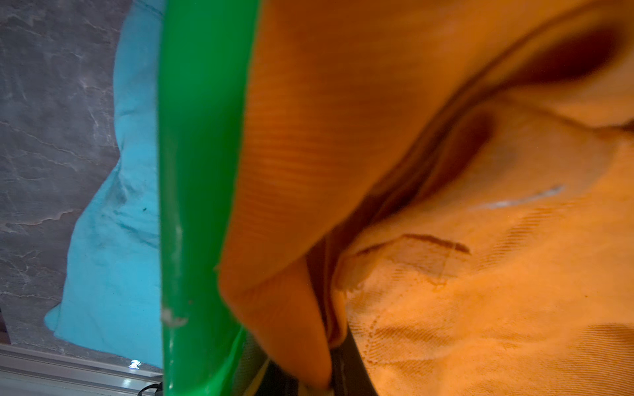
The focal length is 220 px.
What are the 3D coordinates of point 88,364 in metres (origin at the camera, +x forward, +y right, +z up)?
(0.247, -0.253, -0.176)

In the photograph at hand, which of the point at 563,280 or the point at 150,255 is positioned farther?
the point at 150,255

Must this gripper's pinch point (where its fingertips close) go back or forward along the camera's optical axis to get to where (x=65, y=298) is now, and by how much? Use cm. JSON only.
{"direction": "forward", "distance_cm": 7.4}

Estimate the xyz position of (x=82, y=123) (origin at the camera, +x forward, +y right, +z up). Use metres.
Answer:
(0.149, -0.157, 0.046)

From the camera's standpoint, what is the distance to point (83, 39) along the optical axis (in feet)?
0.430

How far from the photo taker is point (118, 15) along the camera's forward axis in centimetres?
12.7

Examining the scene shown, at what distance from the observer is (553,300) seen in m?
0.103

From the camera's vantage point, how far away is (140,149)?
0.132m

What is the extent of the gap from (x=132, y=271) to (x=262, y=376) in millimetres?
150

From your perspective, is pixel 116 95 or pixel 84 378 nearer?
pixel 116 95

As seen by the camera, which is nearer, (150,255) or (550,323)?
(550,323)

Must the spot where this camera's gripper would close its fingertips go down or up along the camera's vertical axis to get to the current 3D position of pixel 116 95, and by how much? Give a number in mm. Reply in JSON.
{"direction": "up", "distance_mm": 102}

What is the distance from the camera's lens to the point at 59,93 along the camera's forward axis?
5.58 inches

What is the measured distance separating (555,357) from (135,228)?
257mm

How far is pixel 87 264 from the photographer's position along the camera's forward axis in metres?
0.155

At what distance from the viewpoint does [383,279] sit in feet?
0.317

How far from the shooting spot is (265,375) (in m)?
0.063

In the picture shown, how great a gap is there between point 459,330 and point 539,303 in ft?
0.127

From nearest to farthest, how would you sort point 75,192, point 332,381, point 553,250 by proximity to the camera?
point 332,381, point 553,250, point 75,192

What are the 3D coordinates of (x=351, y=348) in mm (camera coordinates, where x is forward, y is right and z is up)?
(71, 12, -46)

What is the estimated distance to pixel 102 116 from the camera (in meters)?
0.147

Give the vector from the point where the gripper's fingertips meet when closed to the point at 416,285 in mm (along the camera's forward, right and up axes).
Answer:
(3, 45, 13)

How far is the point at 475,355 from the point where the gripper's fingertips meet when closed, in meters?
0.093

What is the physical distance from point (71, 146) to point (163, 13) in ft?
0.397

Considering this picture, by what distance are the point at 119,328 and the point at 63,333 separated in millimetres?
50

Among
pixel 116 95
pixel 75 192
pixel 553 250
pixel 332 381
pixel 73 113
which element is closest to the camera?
pixel 332 381

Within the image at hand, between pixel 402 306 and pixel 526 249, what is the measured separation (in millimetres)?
55
